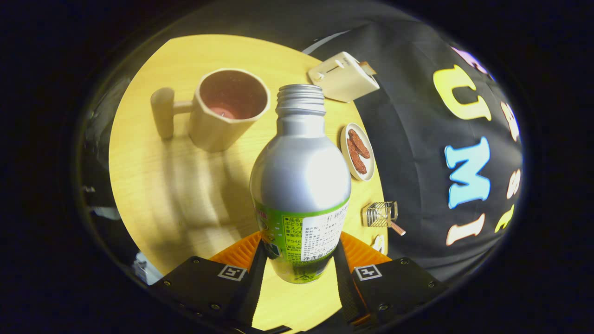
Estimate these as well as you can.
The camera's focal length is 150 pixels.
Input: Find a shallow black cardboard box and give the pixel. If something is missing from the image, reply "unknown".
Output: unknown
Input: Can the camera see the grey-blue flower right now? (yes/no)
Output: No.
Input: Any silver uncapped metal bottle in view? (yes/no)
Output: Yes.
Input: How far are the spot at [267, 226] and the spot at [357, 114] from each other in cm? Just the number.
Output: 66.1
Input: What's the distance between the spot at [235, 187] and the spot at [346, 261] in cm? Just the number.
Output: 20.8
